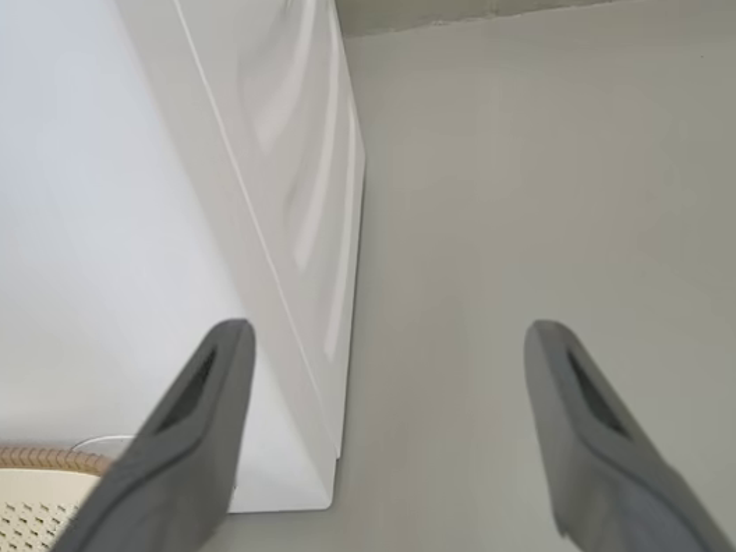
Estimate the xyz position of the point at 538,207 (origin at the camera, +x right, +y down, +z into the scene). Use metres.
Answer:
(0.179, -0.073, 0.727)

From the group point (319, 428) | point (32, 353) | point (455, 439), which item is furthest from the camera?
point (455, 439)

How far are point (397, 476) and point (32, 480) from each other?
0.836 ft

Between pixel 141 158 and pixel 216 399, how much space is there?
20.8cm

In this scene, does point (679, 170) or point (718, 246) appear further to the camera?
point (679, 170)

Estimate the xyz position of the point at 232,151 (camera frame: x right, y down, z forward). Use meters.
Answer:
(-0.068, -0.062, 0.338)

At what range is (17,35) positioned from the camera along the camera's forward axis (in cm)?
23.8

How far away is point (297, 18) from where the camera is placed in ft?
1.693

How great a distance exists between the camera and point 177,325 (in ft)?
1.128

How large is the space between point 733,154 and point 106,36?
0.692m

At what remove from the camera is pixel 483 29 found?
1036 millimetres

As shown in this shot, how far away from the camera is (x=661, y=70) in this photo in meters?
0.872

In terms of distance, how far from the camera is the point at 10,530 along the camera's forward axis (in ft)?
1.518

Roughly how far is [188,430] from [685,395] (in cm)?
53.2

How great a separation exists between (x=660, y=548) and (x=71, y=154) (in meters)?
0.262

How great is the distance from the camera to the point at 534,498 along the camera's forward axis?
0.494m

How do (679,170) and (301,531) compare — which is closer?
(301,531)

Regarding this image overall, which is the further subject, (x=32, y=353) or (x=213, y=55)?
(x=32, y=353)

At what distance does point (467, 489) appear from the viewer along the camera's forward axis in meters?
0.507

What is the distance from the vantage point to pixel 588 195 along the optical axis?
0.727 meters

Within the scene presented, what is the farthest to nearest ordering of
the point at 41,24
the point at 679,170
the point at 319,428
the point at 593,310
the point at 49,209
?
the point at 679,170, the point at 593,310, the point at 319,428, the point at 49,209, the point at 41,24

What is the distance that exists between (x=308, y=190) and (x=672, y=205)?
39.8cm

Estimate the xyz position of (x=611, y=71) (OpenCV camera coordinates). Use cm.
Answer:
(31.4, -26.6, 89.3)
